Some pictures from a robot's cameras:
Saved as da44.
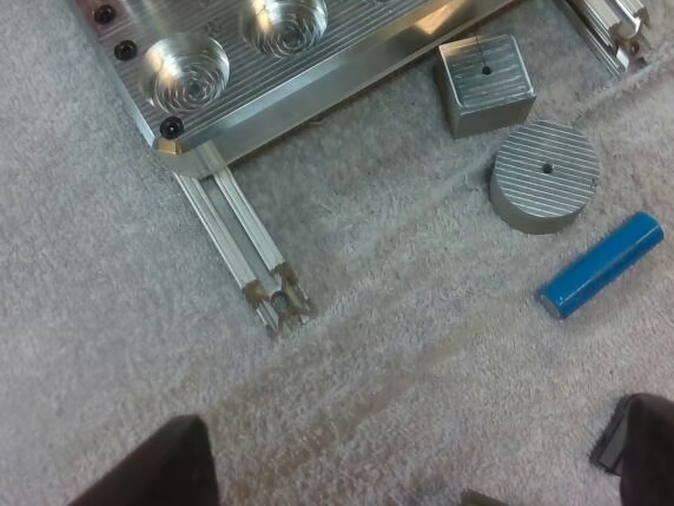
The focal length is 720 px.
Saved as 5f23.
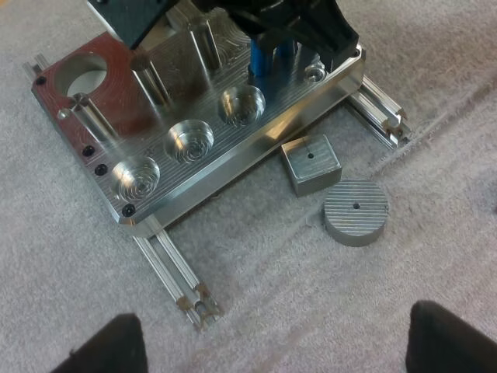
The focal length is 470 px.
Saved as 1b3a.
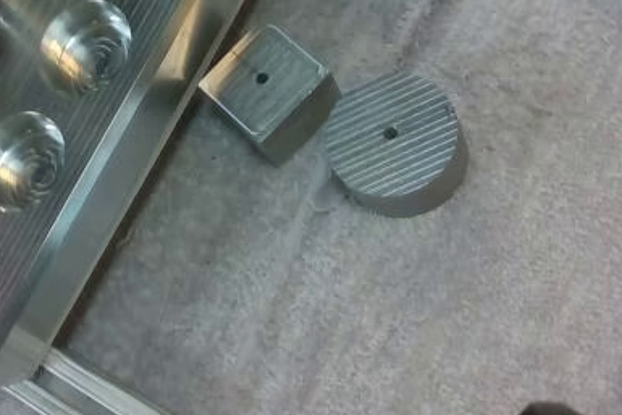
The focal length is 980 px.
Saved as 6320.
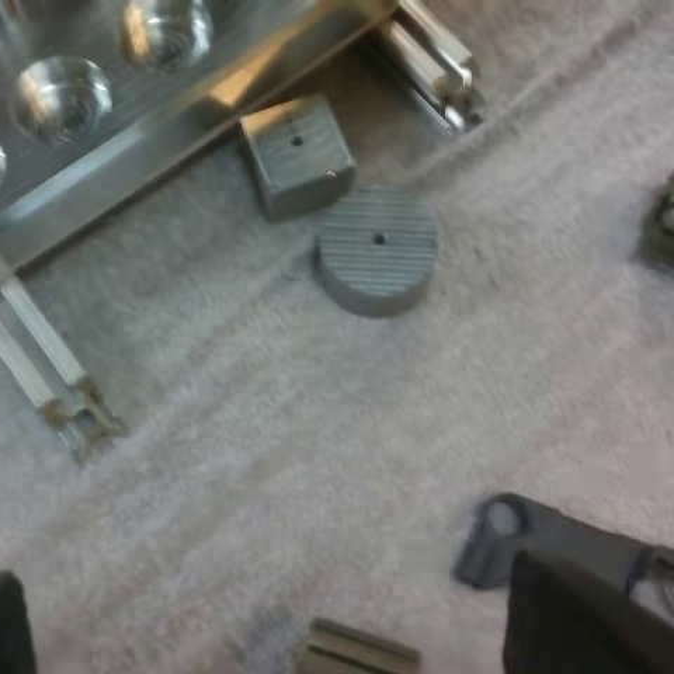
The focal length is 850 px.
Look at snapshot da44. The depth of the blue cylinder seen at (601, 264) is 34.2 centimeters.
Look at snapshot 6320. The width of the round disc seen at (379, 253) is 5.1 centimeters.
